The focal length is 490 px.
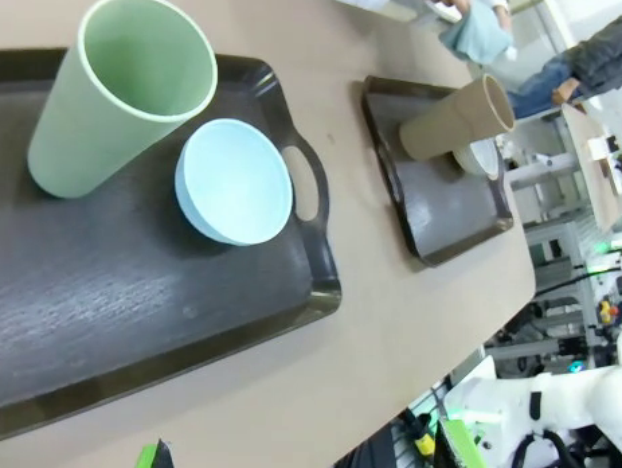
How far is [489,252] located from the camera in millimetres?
860

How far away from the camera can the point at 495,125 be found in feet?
2.011

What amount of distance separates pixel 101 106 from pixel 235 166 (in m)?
0.188

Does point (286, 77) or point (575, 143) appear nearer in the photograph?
point (286, 77)

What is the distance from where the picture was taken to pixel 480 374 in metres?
1.010

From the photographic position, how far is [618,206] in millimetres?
2422

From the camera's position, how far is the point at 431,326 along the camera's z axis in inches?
26.31

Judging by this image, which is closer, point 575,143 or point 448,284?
point 448,284

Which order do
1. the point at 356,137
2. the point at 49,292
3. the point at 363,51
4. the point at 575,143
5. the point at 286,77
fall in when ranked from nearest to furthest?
1. the point at 49,292
2. the point at 286,77
3. the point at 356,137
4. the point at 363,51
5. the point at 575,143

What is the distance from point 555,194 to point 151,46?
417.7 centimetres

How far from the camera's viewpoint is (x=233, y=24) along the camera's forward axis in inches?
20.98

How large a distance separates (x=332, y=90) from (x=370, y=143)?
8.9 centimetres

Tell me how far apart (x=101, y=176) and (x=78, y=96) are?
9.6cm

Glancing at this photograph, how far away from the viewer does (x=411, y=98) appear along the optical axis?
78.2cm

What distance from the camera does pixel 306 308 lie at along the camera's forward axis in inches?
19.52

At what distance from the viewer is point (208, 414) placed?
39.8cm

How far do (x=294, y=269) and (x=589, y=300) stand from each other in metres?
2.137

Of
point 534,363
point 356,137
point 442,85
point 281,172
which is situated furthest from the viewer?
point 534,363

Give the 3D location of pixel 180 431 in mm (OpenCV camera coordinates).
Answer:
(-107, 164, 375)

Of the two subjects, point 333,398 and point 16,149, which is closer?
point 16,149

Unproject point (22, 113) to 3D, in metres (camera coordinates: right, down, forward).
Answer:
(-0.229, -0.100, 0.337)

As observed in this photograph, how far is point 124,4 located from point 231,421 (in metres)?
0.346

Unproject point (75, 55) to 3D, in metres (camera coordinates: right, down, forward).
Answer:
(-0.118, -0.093, 0.219)
